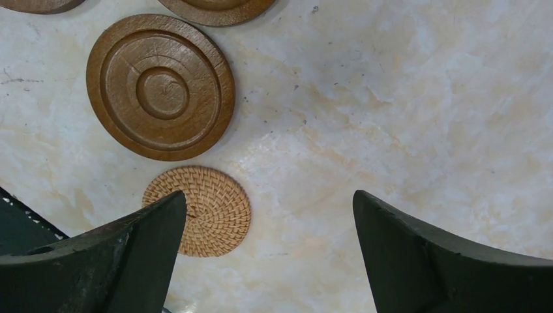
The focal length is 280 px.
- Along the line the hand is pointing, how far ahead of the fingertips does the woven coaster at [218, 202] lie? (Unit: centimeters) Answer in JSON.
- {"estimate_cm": 5.4}
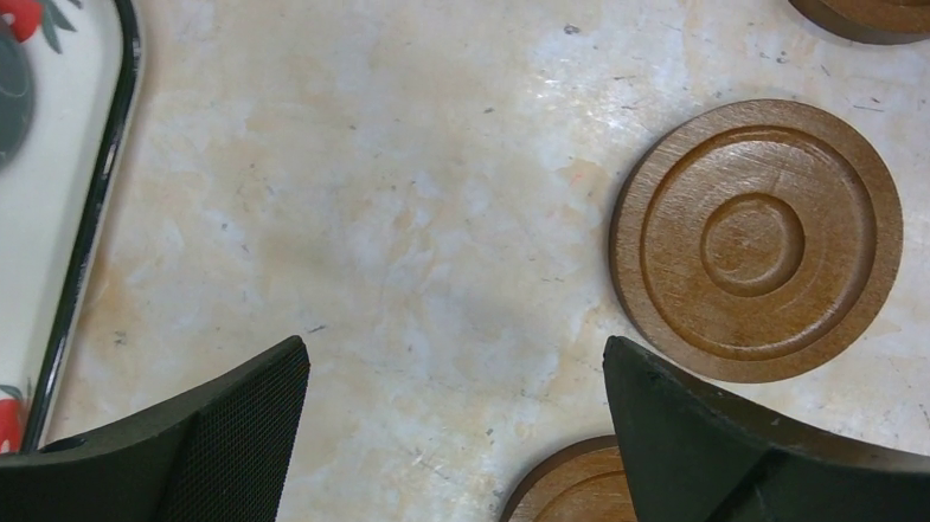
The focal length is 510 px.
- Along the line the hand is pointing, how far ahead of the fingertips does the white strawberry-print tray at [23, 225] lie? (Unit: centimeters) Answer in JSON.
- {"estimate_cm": 7.0}
